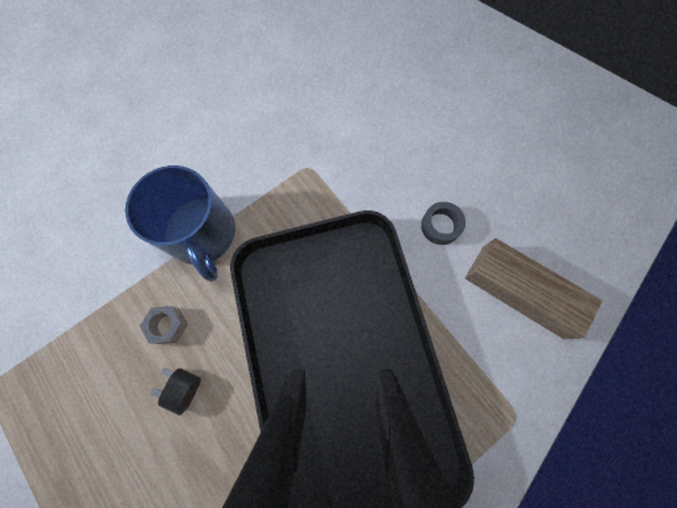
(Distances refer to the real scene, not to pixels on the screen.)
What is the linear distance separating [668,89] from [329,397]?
0.58 meters

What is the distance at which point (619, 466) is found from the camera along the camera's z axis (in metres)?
1.18

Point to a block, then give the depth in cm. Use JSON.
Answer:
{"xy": [533, 290], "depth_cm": 37.3}

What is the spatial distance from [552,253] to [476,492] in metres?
0.28

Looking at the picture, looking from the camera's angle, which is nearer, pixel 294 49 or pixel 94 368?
pixel 94 368

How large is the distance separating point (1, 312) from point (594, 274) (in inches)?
27.26

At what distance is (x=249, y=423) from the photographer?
37.5 cm

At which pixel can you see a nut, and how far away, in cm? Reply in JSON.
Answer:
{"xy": [154, 324], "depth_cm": 39.4}

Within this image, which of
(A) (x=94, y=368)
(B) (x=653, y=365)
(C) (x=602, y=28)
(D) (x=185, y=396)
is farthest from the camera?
(B) (x=653, y=365)

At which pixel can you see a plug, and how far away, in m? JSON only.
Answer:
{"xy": [177, 390], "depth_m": 0.360}

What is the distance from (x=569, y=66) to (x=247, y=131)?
17.81 inches

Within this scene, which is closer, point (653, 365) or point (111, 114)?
point (111, 114)

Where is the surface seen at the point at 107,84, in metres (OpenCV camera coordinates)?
(-0.321, -0.237, 0.491)

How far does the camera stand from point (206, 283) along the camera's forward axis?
16.35 inches

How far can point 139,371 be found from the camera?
15.38 inches

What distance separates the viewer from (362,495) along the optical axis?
354 millimetres

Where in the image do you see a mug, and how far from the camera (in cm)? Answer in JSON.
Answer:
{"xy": [177, 213], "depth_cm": 43.4}

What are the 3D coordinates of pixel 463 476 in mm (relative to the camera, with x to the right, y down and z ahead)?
(123, 219, 346)

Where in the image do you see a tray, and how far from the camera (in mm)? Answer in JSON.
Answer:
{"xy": [341, 335], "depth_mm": 395}

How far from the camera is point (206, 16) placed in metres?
0.52

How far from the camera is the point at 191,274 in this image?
41.8 centimetres

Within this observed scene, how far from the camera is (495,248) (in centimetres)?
38.6
